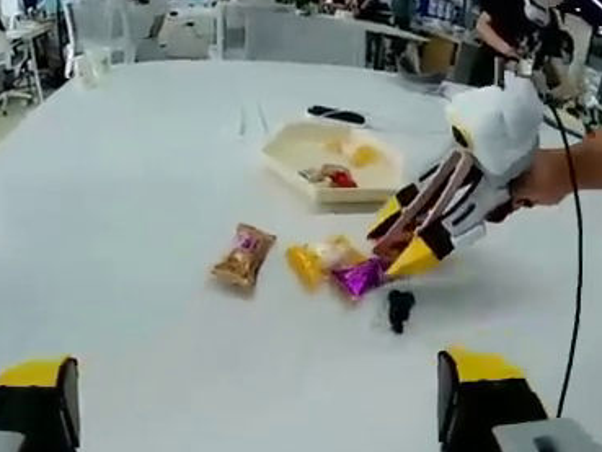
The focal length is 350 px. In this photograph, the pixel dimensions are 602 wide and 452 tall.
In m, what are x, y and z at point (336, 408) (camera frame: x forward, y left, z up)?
(0.239, -0.031, -0.140)

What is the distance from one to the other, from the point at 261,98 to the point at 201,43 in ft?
6.671

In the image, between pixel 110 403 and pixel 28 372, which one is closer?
pixel 28 372

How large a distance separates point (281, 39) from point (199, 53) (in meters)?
1.579

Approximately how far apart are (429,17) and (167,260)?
20.047 ft

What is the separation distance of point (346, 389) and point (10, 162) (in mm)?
597

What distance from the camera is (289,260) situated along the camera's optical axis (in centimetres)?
35.7

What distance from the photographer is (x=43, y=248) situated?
304 mm

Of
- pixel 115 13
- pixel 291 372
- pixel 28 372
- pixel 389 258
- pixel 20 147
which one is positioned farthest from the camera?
pixel 115 13

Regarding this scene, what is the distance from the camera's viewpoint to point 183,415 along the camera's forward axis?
21.4cm

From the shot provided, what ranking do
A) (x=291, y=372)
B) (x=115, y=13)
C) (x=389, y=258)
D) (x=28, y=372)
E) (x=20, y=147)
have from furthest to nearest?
(x=115, y=13) → (x=20, y=147) → (x=389, y=258) → (x=291, y=372) → (x=28, y=372)

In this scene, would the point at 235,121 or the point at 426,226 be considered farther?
the point at 235,121

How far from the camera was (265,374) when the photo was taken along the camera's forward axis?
255mm

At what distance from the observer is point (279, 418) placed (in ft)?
0.744

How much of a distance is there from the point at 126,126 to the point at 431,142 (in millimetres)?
604

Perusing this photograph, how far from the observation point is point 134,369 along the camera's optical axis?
0.766 ft

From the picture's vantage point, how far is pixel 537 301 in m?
0.349

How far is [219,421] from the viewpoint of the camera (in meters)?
0.217

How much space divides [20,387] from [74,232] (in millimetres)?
329

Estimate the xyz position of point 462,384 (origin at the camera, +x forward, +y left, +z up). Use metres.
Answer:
(0.089, -0.050, -0.048)

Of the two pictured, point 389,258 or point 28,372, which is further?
point 389,258

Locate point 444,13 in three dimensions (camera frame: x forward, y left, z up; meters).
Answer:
(4.646, -2.565, 3.440)

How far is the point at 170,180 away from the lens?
442 mm
